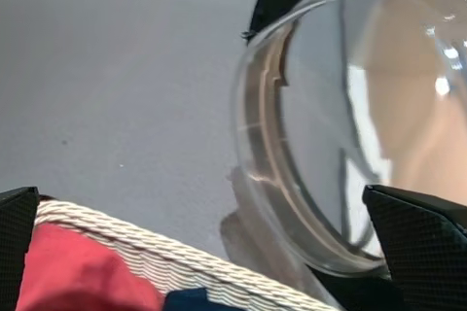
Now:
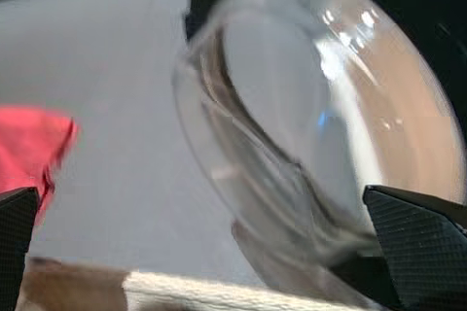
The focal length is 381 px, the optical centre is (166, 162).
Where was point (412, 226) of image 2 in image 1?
on the gripper
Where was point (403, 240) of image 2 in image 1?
on the gripper
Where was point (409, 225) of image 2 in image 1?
on the gripper
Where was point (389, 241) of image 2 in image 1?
on the gripper
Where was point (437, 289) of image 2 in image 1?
on the gripper
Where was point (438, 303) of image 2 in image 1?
on the gripper
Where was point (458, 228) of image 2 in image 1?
on the gripper
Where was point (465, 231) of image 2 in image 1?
on the gripper
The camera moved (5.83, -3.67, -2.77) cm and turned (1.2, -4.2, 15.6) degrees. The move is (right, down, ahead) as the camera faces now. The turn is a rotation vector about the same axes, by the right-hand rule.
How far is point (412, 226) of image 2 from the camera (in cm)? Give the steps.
Match in image 1: it moves with the camera, so can't triangulate
Estimated depth ~ 8.6 cm
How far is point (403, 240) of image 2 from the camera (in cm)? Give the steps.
Match in image 1: it moves with the camera, so can't triangulate
Estimated depth ~ 9.0 cm
